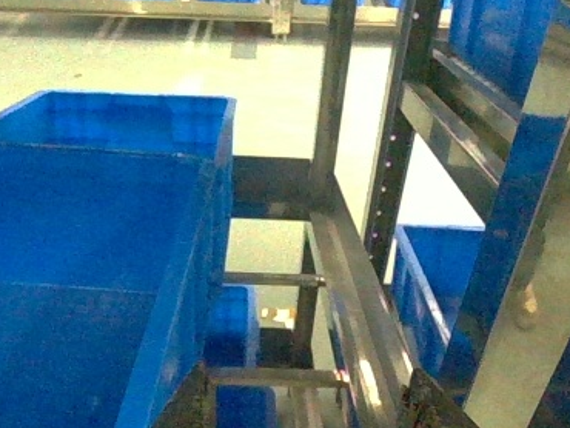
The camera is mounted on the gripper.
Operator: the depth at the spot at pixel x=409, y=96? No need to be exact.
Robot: 0.90 meters.
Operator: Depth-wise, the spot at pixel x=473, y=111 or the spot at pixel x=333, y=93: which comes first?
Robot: It looks like the spot at pixel x=473, y=111 is nearer.
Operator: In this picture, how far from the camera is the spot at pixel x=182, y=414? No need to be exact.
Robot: Close to 0.08 meters.
